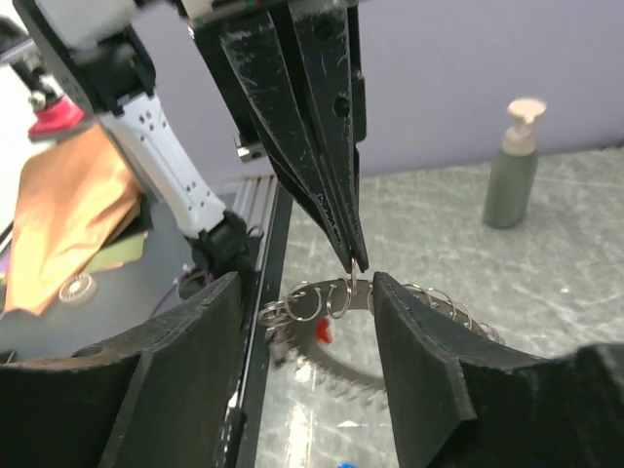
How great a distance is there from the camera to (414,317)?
0.10 metres

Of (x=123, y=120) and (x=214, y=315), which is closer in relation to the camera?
(x=214, y=315)

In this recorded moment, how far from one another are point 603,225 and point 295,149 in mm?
653

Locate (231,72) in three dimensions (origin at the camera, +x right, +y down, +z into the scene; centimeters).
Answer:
(-3.9, -7.0, 16.9)

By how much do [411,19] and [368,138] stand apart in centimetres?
23.6

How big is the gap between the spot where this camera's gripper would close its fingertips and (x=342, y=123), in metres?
0.07

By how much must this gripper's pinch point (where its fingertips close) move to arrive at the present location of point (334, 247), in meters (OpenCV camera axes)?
(0.013, -0.011, 0.045)

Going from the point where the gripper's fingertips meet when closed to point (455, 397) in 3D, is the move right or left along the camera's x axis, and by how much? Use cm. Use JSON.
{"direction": "right", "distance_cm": 2.6}

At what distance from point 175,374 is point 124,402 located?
0.82 inches

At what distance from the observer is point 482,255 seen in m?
0.62

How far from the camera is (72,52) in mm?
394

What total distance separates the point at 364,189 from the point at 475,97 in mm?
274

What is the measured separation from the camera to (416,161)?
0.83m

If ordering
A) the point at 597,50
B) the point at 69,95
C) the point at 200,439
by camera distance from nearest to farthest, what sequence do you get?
the point at 200,439, the point at 69,95, the point at 597,50

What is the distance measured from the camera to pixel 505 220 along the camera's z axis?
64.2 centimetres

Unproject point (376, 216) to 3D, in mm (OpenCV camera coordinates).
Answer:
(110, -29, 734)

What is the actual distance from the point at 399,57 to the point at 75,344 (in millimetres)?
746

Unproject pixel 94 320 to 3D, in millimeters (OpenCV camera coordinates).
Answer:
(-397, 155, 670)

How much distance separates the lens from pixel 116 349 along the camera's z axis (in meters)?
0.07

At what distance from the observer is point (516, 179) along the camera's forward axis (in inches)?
23.06

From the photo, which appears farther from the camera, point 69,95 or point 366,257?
point 69,95

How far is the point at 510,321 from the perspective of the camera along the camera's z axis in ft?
1.75

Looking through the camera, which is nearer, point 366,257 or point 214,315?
point 214,315

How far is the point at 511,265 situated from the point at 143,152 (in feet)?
1.83

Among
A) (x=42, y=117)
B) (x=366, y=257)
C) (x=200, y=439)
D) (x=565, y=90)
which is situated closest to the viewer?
(x=200, y=439)

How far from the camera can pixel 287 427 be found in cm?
48.6

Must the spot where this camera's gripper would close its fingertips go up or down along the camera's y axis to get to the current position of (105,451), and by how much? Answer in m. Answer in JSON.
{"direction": "down", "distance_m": 0.018}
